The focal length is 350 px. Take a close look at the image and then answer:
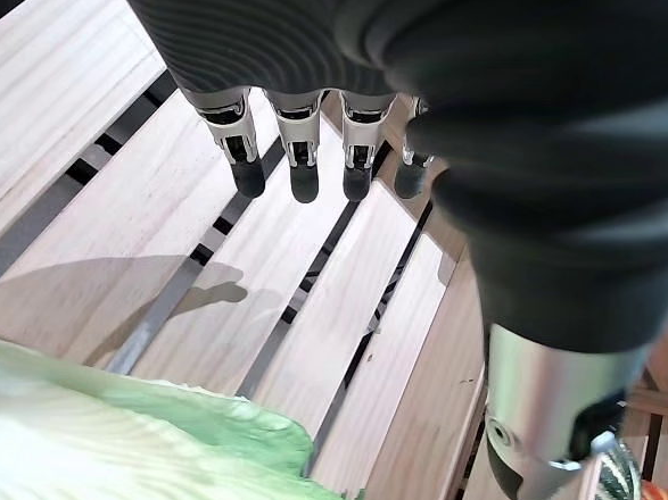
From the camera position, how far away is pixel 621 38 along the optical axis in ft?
0.136

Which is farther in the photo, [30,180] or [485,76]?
[30,180]

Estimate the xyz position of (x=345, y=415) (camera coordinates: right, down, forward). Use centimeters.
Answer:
(0.8, 11.8, 24.6)

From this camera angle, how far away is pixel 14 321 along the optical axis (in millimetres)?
155

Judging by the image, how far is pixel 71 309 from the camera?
167 millimetres

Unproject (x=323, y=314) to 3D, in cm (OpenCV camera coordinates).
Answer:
(-0.7, 4.6, 24.8)

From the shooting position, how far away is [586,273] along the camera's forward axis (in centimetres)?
5.3

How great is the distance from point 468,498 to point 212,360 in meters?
0.185

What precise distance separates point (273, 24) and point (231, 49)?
13mm

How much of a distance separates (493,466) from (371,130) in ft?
0.400

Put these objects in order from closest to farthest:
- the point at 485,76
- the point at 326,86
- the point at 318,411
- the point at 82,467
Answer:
the point at 485,76 < the point at 326,86 < the point at 82,467 < the point at 318,411

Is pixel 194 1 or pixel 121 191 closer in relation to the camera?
pixel 194 1

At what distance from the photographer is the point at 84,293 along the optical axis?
17.1 cm

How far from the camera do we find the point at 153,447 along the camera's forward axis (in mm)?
161

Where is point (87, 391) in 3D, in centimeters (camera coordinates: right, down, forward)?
(-11.2, 6.4, 15.7)

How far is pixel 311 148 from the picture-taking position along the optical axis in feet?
0.523

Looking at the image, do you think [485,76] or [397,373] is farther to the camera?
[397,373]

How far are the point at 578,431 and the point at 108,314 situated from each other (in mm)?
193

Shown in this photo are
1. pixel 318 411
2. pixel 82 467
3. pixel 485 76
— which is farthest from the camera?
pixel 318 411

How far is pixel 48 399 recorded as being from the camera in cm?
14.6

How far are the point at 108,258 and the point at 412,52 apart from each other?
7.09 inches

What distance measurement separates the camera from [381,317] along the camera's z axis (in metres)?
0.276

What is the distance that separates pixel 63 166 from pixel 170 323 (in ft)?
0.302
